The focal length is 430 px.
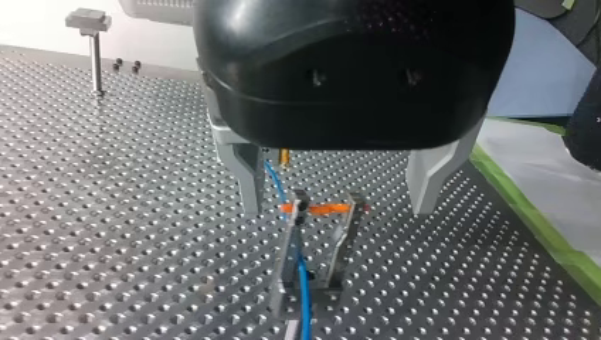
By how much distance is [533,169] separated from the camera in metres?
0.69

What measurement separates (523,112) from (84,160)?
2.842 ft

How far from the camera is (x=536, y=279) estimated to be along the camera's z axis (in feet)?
1.43

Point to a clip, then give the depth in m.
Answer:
[291,245], 0.179 m

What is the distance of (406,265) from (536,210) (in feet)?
0.85

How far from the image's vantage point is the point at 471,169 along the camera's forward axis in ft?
2.08

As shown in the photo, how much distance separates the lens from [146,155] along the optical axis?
19.49 inches

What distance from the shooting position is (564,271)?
0.46 metres

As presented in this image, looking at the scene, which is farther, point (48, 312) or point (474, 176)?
point (474, 176)

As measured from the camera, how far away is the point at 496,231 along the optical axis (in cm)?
49.9

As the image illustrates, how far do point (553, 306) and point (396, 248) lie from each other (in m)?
0.15

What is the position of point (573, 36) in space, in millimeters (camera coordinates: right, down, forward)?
(618, -340, 994)

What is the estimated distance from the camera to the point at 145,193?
0.44m

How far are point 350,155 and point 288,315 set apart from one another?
16.55 inches

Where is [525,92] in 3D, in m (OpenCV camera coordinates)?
(0.480, -0.198, 0.945)

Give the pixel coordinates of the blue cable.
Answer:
(304, 291)

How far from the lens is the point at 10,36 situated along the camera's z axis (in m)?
0.75

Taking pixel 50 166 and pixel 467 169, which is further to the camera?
pixel 467 169

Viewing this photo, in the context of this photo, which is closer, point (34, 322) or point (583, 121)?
point (34, 322)
